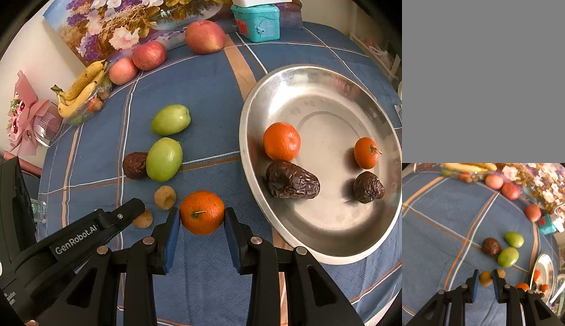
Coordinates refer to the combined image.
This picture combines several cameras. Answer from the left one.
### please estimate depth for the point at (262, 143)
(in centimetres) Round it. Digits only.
15

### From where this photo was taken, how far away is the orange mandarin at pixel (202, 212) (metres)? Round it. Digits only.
0.11

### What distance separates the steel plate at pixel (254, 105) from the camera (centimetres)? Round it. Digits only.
14

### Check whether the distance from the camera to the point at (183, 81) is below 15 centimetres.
No.

